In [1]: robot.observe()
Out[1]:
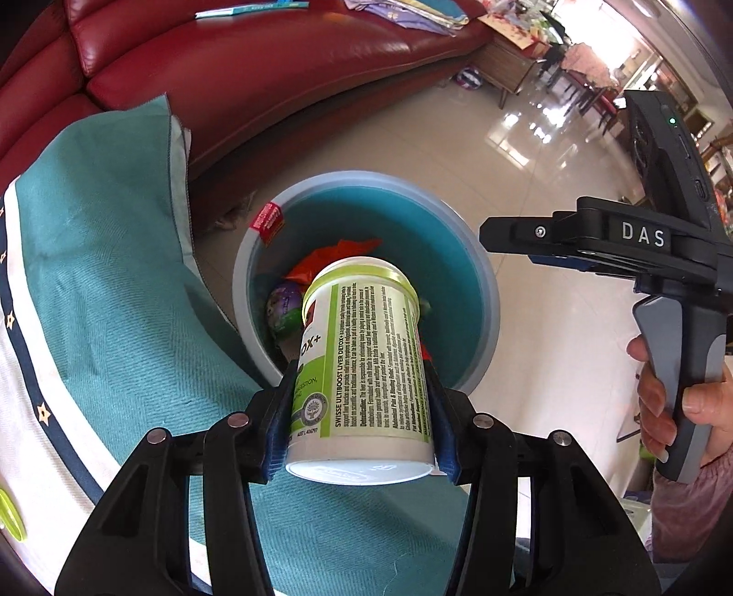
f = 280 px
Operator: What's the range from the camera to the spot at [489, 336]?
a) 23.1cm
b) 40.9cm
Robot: a
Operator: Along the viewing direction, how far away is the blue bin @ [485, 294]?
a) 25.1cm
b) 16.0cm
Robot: a
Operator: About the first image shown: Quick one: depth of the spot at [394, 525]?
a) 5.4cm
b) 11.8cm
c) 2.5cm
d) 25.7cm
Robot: b
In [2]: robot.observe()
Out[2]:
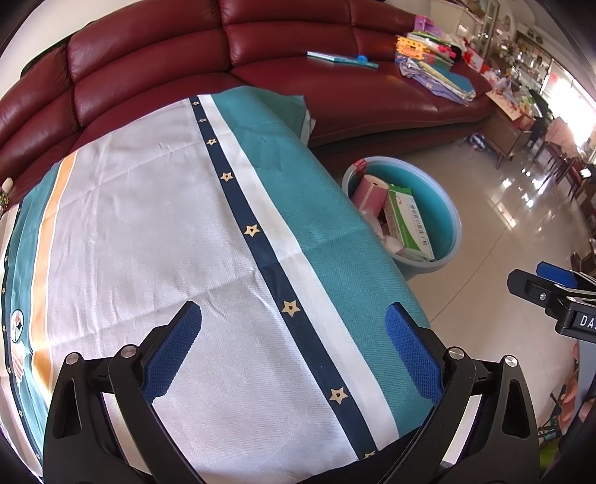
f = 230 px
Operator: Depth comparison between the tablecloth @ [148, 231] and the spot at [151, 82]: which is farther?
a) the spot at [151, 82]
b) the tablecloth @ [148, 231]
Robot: a
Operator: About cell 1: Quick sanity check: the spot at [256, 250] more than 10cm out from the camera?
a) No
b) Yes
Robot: b
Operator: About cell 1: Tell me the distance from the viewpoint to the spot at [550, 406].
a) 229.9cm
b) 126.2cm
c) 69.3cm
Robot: c
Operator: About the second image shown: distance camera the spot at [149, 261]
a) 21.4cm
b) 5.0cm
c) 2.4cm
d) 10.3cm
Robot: a
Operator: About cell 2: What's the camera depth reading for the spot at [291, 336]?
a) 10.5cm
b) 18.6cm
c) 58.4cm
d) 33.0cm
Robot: b
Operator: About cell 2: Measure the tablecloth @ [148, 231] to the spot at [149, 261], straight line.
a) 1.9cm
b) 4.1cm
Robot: b
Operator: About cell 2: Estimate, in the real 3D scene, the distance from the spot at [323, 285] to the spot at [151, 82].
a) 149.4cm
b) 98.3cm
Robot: b
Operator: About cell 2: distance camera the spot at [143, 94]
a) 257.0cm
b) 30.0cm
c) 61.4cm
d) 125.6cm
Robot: c
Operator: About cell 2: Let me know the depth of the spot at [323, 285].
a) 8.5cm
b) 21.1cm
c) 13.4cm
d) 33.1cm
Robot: b
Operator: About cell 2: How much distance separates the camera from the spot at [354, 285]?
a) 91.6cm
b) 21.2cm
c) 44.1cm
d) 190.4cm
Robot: b
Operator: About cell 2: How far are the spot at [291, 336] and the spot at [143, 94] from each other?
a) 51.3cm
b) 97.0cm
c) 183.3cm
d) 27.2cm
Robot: b
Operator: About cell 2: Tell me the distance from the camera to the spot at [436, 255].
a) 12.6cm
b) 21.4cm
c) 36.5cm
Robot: c
